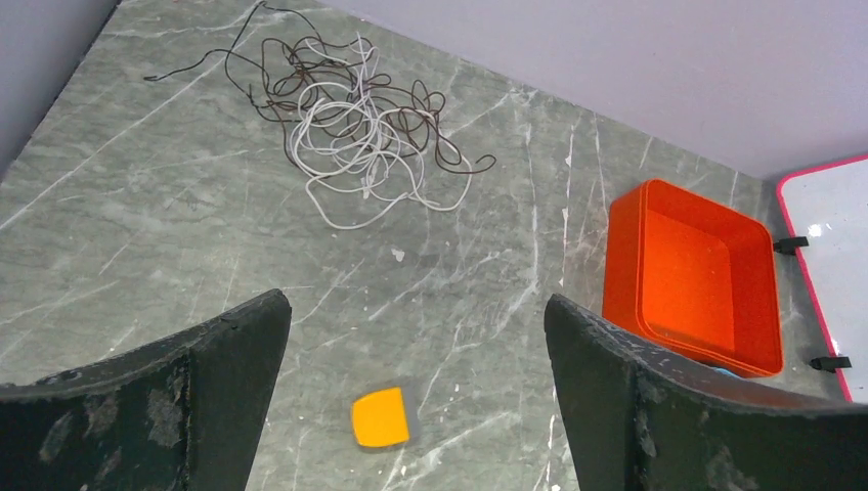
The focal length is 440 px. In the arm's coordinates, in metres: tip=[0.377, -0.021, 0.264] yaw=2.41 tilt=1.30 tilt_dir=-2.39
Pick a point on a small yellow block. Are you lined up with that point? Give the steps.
Small yellow block: at (381, 425)
Where the gripper would land if lowered straight down: (329, 377)
Error right in the picture ≈ 0.043 m
Error up in the picture ≈ -0.036 m
Picture right, in the arm's axes = (cos(yaw), sin(yaw)) = (cos(2.41), sin(2.41)) = (-0.744, 0.668)
Picture up, in the arm's axes = (-sin(yaw), cos(yaw)) = (-0.668, -0.744)
Move = error right × picture right + error up × picture up = 0.043 × (-0.744, 0.668) + (-0.036) × (-0.668, -0.744) = (-0.008, 0.056) m
Goal = tip + move = (0.377, -0.021) + (-0.008, 0.056) = (0.369, 0.035) m
Length of the move = √((-0.008)² + 0.056²) = 0.057 m
Lined up (within 0.02 m)? 0.057 ≥ 0.02, so no
